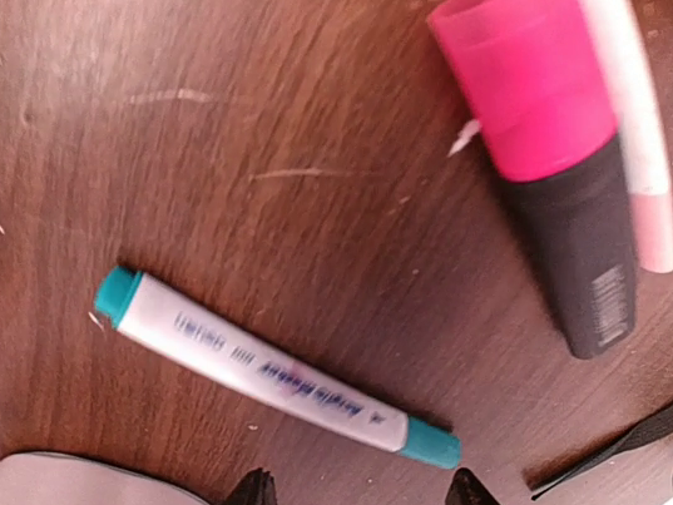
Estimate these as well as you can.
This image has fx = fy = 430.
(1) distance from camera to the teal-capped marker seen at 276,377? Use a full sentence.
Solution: The camera is separated from the teal-capped marker seen at 276,377 by 9.7 cm.
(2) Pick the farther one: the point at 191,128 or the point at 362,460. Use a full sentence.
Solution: Between the point at 362,460 and the point at 191,128, the one that lies farther from the camera is the point at 362,460.
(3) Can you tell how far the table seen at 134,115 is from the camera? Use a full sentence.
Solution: The table seen at 134,115 has a depth from the camera of 6.9 cm.
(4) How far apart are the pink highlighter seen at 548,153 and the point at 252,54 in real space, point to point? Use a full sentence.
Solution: Going straight from the pink highlighter seen at 548,153 to the point at 252,54 covers 5.3 cm.
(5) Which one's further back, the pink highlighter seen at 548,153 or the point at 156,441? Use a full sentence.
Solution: When the pink highlighter seen at 548,153 and the point at 156,441 are compared by camera distance, the farther is the point at 156,441.
